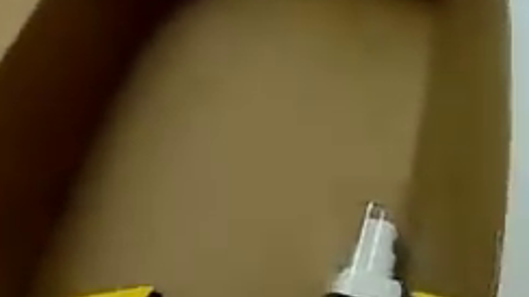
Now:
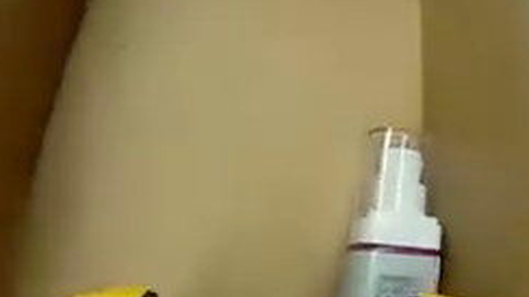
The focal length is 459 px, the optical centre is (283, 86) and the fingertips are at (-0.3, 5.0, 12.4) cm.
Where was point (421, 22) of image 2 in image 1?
[421, 113]
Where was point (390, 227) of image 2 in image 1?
[361, 284]
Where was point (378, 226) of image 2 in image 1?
[351, 281]
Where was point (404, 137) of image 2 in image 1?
[382, 212]
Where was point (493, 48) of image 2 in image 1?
[465, 151]
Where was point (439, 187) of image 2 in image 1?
[407, 256]
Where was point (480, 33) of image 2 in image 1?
[460, 136]
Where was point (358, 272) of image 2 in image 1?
out of view
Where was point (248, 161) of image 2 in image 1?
[255, 211]
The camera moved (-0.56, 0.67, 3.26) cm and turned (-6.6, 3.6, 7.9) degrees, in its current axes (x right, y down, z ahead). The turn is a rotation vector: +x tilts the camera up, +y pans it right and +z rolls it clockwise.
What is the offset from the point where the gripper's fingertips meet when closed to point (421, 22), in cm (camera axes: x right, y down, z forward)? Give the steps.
Match in image 1: (421, 113)
Lens distortion: small
With the camera's turn undone = (421, 113) rotated by (6.6, -3.6, -7.9) degrees = (389, 43)
Shift in x = 389 - 421 = -32 px
Pixels from centre = 389 - 283 = 106 px
Depth = (focal length * move right - pixels from centre * move ahead) / shift = (459 * (-0.56) - 106 * 3.26) / (-32) = (-257.04 - 345.56) / (-32) = -602.6 / (-32) = 18.8 cm
Right of the camera: about 5.9 cm
Down from the camera: about -2.7 cm
From the fingertips = (right, down, depth) - fingertips = (5.9, -2.7, 18.8) - (-0.3, 5.0, 12.4) = (6.2, -7.7, 6.4) cm
Would closing now pinch that exact spot? no
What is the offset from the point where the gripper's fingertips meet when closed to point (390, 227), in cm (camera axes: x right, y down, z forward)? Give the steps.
Match in image 1: (361, 284)
Lens distortion: too large to triangulate
Depth by eye: about 13.4 cm
Right of the camera: about 3.3 cm
Down from the camera: about 4.3 cm
From the fingertips = (right, down, depth) - fingertips = (3.3, 4.3, 13.4) - (-0.3, 5.0, 12.4) = (3.6, -0.7, 1.0) cm
Would closing now pinch that exact spot? maybe
